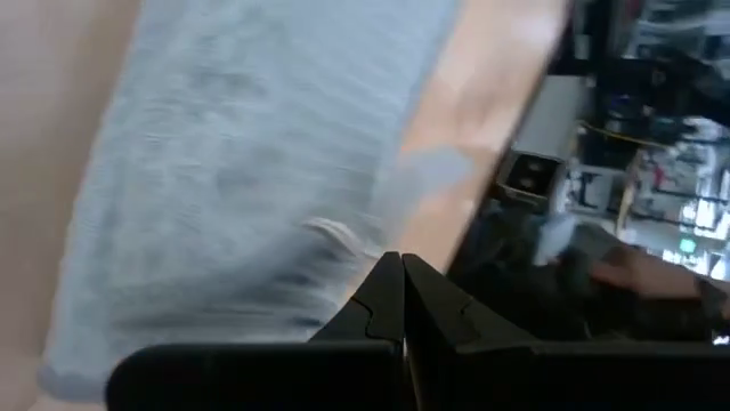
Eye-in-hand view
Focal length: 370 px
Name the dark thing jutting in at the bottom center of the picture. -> It is the black gripper of the camera's own robot or hand-held device.
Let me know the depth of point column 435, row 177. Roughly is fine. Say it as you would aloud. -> Twenty-five centimetres.
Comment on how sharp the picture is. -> The picture is blurry, with smeared detail across much of the view.
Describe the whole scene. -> A piece of grayish-blue cloth lies on a tan surface, with some folds near its lower end. Black gripper fingers reach in from the bottom edge, and a cluttered indoor space appears sideways on the right.
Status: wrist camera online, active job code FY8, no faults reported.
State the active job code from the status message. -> The active job code is FY8.
